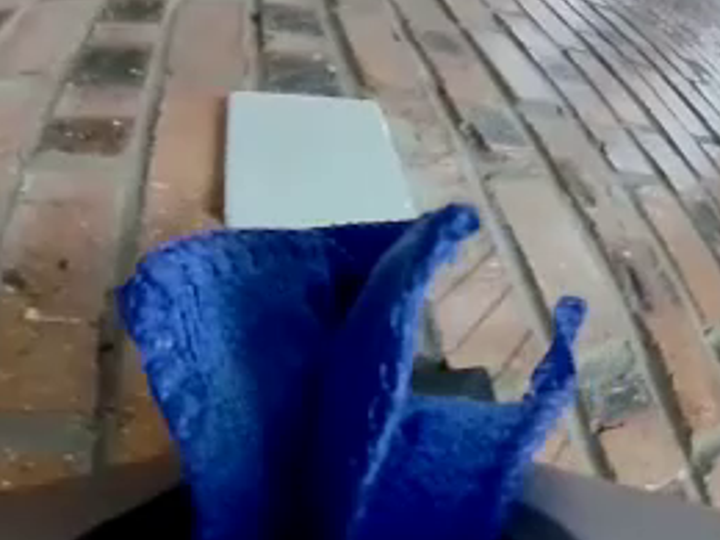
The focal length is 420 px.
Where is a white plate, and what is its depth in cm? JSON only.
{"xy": [311, 162], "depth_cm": 20.3}
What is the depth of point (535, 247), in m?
0.213
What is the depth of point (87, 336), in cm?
14.0
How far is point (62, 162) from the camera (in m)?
0.184
